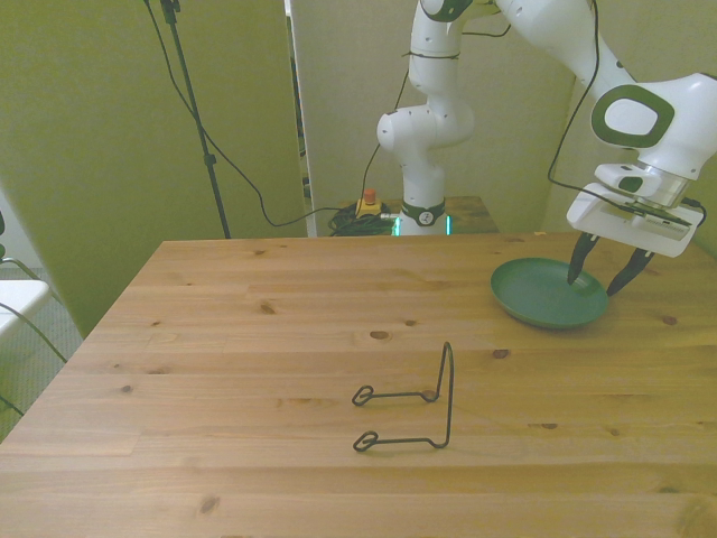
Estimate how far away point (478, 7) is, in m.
0.806
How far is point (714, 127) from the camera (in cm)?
59.0
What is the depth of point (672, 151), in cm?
62.1
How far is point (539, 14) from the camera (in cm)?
68.7
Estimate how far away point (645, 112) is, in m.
0.620
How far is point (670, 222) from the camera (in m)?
0.686
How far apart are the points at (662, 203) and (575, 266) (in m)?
0.154
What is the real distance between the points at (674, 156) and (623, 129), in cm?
7.9
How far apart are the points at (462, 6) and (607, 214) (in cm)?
44.5
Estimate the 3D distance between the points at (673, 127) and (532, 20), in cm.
27.3
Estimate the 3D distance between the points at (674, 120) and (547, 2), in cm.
26.3
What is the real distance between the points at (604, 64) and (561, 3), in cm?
14.0
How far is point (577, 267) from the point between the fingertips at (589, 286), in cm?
5.7
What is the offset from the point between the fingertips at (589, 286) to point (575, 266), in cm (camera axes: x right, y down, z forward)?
-4.1, -3.5, -3.0
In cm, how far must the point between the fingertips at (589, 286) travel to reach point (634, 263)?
7.7
